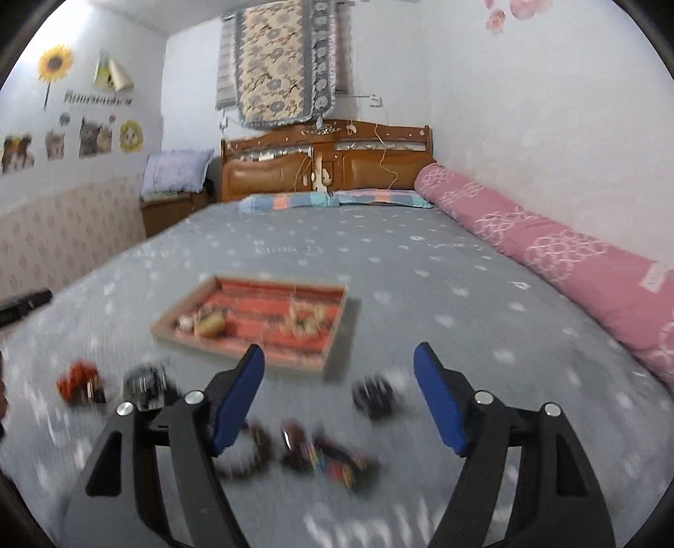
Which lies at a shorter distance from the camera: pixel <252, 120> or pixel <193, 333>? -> Pixel <193, 333>.
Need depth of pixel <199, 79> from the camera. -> Approximately 1.64 m.
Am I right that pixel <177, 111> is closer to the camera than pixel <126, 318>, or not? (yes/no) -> No.
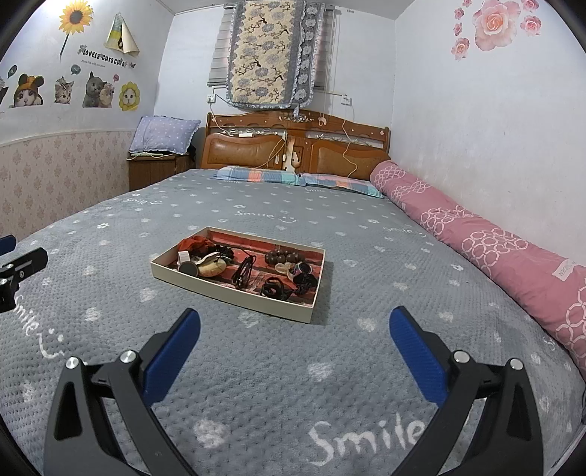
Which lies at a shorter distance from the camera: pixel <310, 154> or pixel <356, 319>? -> Pixel <356, 319>.
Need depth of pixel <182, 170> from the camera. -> Approximately 1.88 m.
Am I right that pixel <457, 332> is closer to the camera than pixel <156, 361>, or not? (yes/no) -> No.
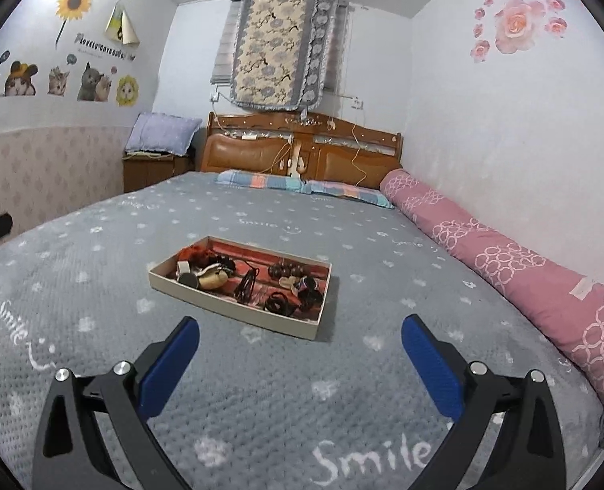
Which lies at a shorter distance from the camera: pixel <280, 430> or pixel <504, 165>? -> Pixel <280, 430>.
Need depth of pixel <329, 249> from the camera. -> Approximately 0.76 m.
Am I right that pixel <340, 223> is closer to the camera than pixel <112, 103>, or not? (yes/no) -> Yes.
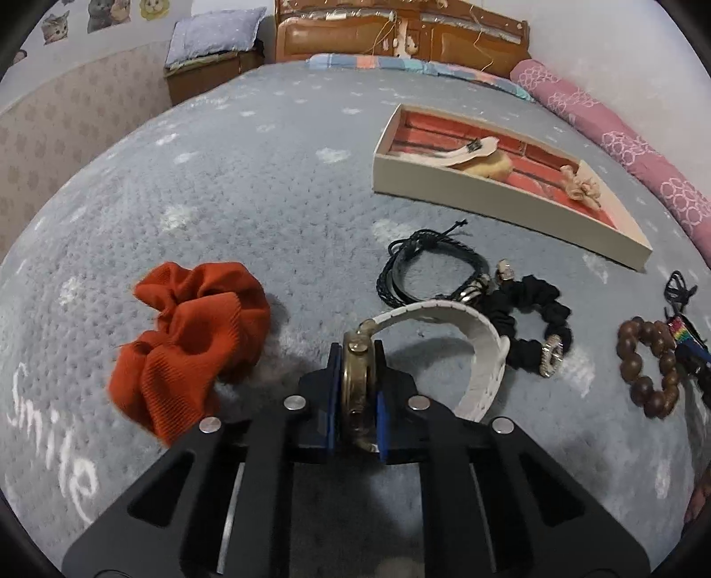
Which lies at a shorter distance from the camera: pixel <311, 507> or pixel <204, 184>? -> Pixel <311, 507>.
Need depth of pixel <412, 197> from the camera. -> Approximately 0.22 m.
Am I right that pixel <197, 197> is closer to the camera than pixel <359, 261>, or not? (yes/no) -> No.
